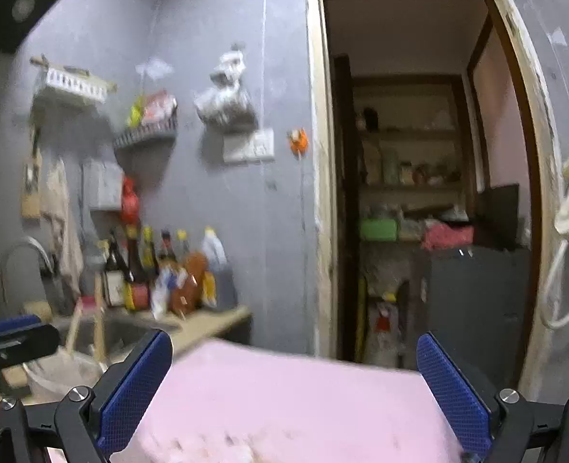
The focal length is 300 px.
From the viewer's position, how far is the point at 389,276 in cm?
196.0

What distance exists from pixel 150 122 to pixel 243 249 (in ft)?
1.802

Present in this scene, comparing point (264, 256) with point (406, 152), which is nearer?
point (264, 256)

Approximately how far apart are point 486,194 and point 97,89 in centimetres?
175.9

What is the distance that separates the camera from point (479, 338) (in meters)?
0.967

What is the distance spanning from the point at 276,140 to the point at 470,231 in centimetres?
127.6

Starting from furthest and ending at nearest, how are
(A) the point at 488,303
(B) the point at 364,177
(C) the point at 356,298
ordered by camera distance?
(B) the point at 364,177, (C) the point at 356,298, (A) the point at 488,303

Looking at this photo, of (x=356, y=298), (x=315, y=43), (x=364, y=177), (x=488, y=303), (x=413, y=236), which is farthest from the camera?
(x=364, y=177)

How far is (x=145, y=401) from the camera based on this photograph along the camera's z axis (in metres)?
0.079

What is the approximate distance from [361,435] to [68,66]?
127.0 cm

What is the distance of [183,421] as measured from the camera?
0.331 meters

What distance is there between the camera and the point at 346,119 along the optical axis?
71.78 inches

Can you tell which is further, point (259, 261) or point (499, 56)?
point (499, 56)

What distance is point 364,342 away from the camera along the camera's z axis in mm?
1731

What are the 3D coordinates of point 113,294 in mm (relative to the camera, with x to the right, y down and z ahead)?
(-555, 196, 828)

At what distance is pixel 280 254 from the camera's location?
2.843 feet

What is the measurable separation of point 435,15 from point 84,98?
1941mm

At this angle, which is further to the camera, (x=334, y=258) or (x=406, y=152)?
(x=406, y=152)

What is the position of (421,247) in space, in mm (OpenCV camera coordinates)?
(815, 89, 1624)

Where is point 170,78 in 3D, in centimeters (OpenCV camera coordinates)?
(-45.4, -61.3, 99.7)

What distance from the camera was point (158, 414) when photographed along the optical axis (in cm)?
33.9

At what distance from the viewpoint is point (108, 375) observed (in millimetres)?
73

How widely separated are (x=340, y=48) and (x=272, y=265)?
1.884 m
